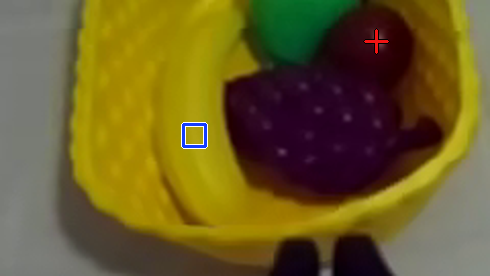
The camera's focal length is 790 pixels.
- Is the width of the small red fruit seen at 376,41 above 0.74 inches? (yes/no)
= yes
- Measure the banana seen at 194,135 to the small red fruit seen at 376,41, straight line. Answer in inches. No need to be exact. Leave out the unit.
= 4
